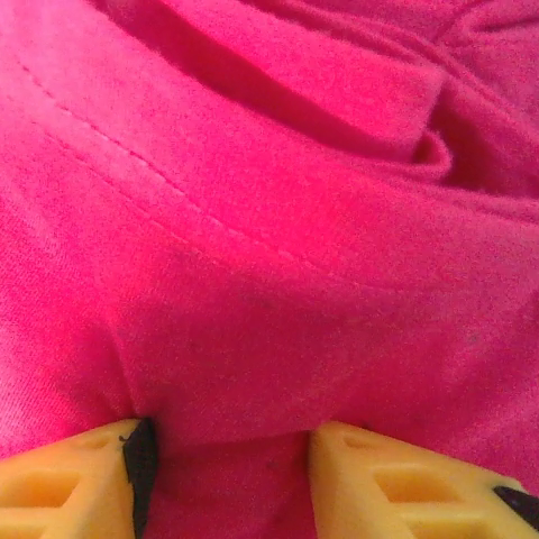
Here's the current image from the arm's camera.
Camera-to-cloth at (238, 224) range?
(a) 46 mm (b) 66 mm
b
Relative to the gripper's current aim, how far over and up or down is the cloth?
(a) 1 mm to the right; 50 mm up (b) 1 mm to the right; 50 mm down
a
